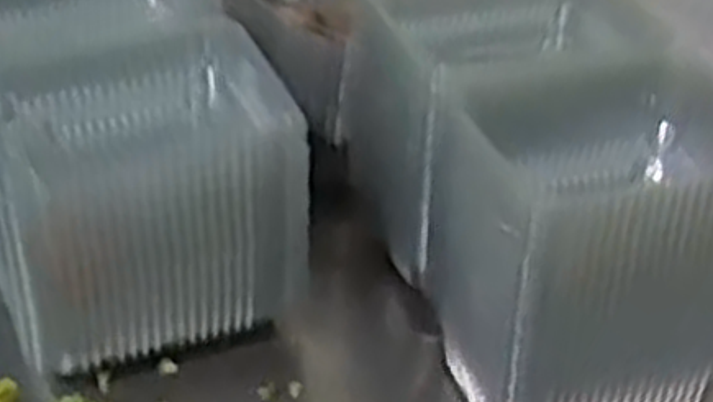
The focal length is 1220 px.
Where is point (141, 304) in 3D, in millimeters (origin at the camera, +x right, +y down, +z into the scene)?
(-131, 63, 750)

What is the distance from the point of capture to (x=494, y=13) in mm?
834

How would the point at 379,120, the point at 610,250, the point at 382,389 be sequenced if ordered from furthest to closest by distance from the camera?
the point at 382,389 → the point at 379,120 → the point at 610,250

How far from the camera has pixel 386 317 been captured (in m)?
0.93

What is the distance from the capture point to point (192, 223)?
735mm

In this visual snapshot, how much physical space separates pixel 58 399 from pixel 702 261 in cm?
38.4

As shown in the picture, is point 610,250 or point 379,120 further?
point 379,120

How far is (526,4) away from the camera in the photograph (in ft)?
2.80

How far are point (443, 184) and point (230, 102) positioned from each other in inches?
6.10

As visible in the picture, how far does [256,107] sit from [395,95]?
3.55 inches

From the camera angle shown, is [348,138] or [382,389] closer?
[348,138]

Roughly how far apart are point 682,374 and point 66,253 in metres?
0.37

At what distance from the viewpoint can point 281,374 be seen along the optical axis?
2.565 ft

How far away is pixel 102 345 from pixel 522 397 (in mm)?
264

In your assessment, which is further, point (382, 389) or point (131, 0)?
point (382, 389)

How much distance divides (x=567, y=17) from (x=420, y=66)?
0.14 meters

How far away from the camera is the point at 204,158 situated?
721 mm

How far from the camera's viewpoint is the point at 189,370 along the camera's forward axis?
76.3 centimetres

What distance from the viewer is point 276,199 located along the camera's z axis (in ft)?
2.38

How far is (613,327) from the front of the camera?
0.67 metres

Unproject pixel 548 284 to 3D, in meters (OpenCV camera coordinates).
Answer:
(0.100, 0.044, 0.630)

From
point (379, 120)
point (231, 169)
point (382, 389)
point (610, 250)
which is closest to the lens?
point (610, 250)

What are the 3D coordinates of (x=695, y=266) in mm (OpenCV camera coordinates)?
(182, 35, 645)
